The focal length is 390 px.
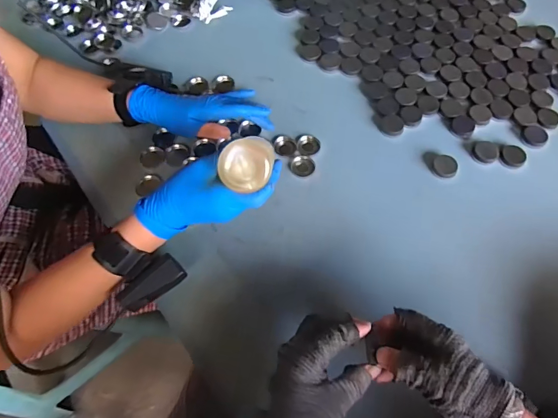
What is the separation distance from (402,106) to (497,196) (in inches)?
7.32

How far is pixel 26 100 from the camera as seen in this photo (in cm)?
57.7

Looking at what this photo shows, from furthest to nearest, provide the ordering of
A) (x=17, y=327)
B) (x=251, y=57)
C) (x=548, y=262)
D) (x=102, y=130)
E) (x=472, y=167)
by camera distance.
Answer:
(x=251, y=57)
(x=102, y=130)
(x=472, y=167)
(x=548, y=262)
(x=17, y=327)

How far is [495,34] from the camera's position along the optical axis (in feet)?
2.020

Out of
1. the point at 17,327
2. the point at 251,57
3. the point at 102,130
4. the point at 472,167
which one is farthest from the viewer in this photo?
the point at 251,57

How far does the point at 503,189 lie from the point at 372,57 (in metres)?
0.288

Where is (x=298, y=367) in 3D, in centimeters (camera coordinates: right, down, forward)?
(1.8, 13.6, 35.7)

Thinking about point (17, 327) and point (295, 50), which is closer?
point (17, 327)

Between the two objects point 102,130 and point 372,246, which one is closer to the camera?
point 372,246

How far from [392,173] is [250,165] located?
0.238 meters

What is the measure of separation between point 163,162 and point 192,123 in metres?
0.081

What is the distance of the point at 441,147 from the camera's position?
54.2 centimetres

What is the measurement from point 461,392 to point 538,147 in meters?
0.385

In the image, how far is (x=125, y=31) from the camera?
676 mm

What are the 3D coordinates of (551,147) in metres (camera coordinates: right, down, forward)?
(0.393, -0.090, 0.528)

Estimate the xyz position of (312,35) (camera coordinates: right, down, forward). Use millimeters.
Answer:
(59, -305, 647)

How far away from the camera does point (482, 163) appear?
0.529 meters

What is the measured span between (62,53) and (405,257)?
581 mm

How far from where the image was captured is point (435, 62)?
600mm

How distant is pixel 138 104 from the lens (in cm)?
54.0

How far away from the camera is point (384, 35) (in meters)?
0.629

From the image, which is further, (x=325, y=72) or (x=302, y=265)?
(x=325, y=72)

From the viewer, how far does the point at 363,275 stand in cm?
50.0
